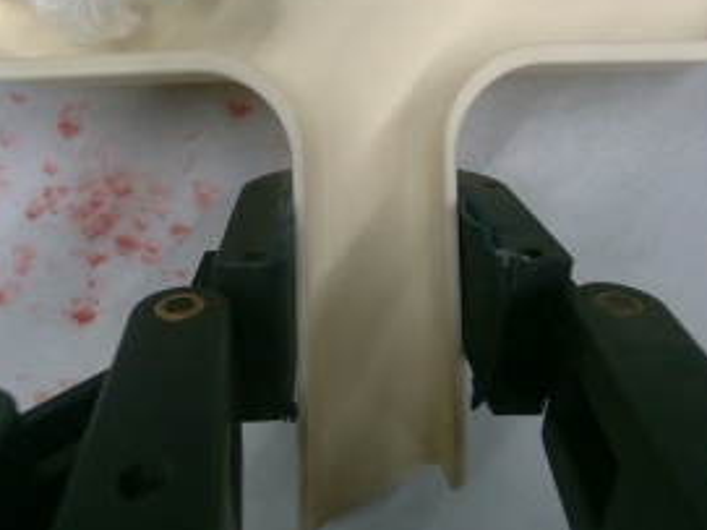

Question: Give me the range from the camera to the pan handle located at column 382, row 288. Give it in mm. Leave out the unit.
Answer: 95

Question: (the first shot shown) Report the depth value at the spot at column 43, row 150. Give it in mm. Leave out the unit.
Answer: 106

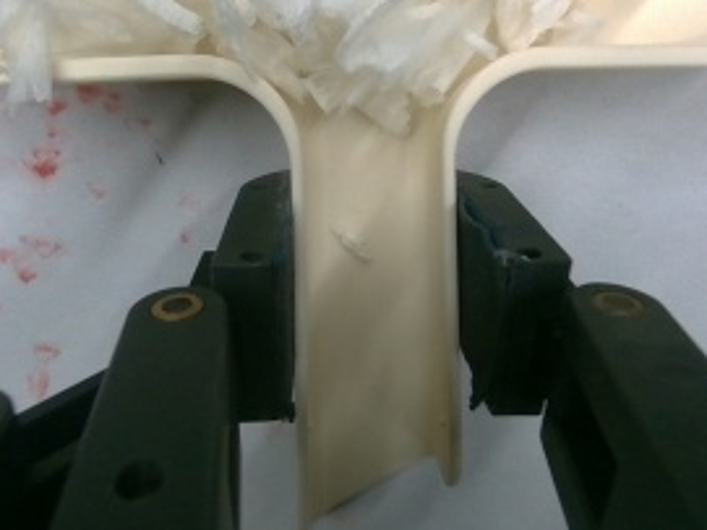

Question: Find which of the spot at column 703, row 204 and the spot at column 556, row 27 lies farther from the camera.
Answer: spot at column 703, row 204

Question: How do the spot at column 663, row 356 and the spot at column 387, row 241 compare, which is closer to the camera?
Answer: spot at column 663, row 356

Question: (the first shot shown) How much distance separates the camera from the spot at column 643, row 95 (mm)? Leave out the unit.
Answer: 109

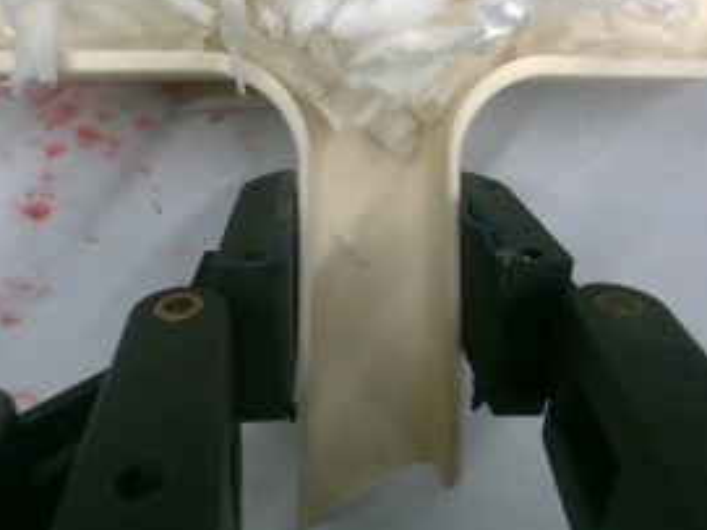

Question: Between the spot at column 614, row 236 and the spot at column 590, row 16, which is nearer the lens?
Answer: spot at column 590, row 16

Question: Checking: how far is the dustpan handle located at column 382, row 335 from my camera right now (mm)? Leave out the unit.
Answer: 94

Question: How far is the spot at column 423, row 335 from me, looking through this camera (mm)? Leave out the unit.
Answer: 94

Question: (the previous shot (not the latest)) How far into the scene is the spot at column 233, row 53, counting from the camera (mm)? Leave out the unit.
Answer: 80

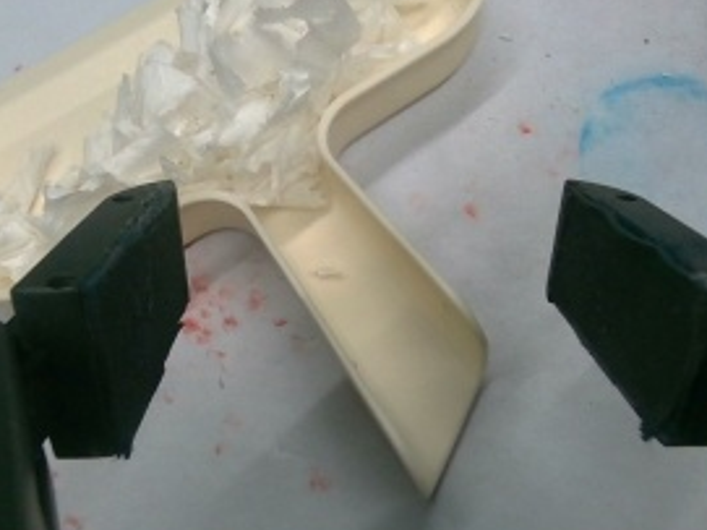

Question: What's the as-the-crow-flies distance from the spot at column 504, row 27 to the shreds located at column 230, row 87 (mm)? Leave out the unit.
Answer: 86

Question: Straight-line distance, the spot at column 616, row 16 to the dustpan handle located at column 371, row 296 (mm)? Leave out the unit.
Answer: 112

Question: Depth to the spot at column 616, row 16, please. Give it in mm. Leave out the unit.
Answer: 167

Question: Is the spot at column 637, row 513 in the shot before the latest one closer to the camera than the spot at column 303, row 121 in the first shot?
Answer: yes

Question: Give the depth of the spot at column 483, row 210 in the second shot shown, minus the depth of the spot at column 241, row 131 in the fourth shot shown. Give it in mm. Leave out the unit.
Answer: -66

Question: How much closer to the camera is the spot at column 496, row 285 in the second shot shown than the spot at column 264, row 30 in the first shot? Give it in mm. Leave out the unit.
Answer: 28

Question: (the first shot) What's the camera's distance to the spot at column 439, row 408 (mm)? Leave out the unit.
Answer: 97

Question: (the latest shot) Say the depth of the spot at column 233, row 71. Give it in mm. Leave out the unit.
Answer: 144

